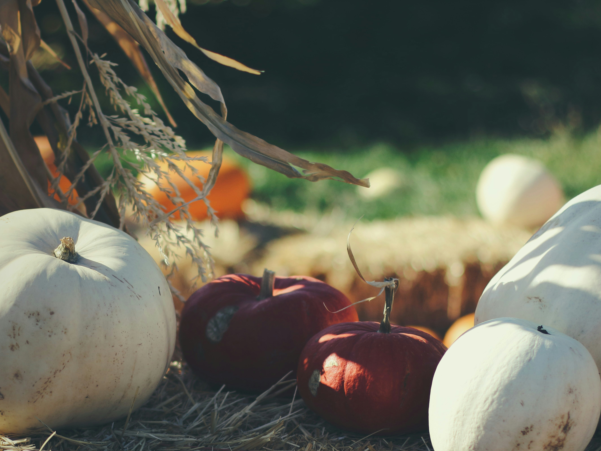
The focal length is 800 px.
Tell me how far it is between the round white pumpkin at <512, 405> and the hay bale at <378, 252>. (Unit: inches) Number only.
44.1

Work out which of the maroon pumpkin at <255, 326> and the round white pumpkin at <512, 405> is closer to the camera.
round white pumpkin

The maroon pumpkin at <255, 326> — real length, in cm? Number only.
18.5

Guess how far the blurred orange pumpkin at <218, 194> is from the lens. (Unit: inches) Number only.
78.8

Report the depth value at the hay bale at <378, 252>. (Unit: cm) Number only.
178.0

